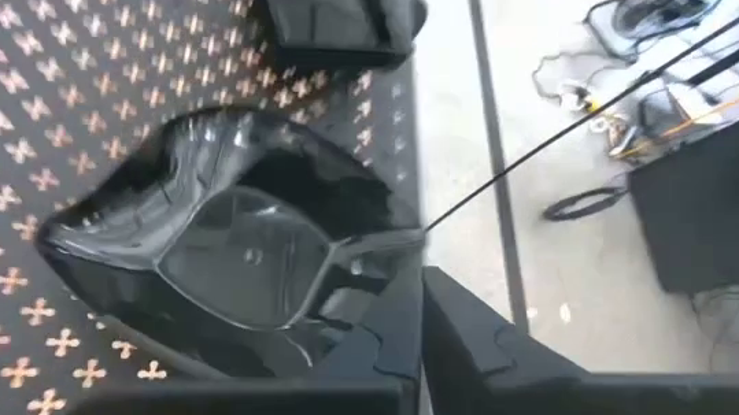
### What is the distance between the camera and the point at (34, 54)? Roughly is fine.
Approximately 15 centimetres

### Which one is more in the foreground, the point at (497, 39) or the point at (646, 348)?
The point at (646, 348)

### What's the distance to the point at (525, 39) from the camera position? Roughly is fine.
Approximately 219 centimetres

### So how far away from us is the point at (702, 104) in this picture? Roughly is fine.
Approximately 239 centimetres

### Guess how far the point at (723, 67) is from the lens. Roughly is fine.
Approximately 243 centimetres

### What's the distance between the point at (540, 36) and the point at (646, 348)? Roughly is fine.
Approximately 156 centimetres

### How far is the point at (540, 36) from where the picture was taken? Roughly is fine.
Approximately 227 centimetres

